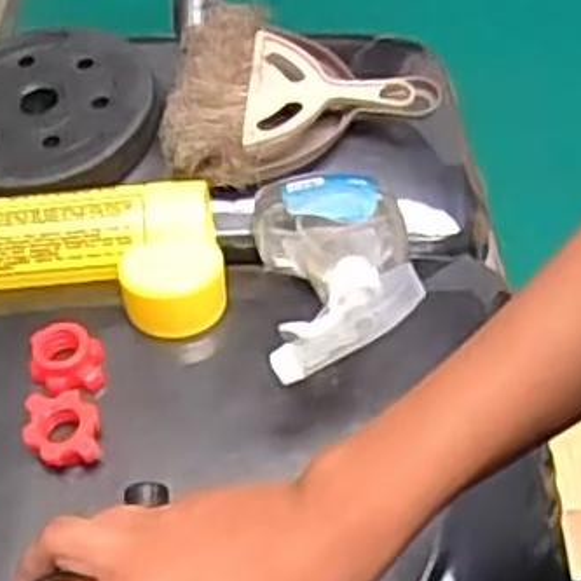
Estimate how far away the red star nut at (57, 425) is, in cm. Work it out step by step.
Endpoints: (62, 392), (61, 470)
True size ≈ 4.5 cm
Apparent size = √((62 - 61)² + (470 - 392)²) = 78 px
Focal length ≈ 1110 px
Distance from the camera = focal length · true size / apparent size = 1110 · 4.5 / 78 = 64.0 cm
